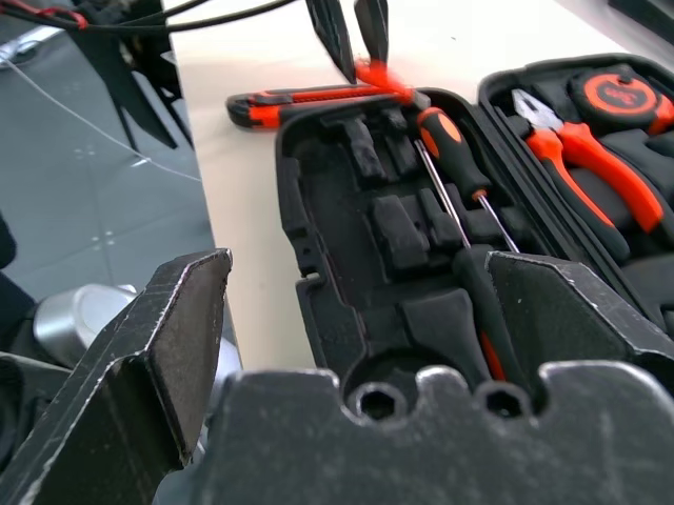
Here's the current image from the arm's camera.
Measured from the camera, the spot at 444,238 is 0.231m away.
The distance separating the spot at 615,270 and the spot at 256,293 is roughly 0.190m.
The spot at 496,244 sits 0.233m from the camera.
Depth comparison of the spot at 306,143 and the spot at 615,270: the farther is the spot at 306,143.
Straight-line distance, the spot at 182,448 to the spot at 496,244: 0.205m.
Between the spot at 444,238 and the spot at 306,143, the distance is 0.127m.
The range from the camera to the spot at 182,448 is 0.066m.
Between the spot at 256,293 and the spot at 622,276, the object deeper in the scene is the spot at 256,293.
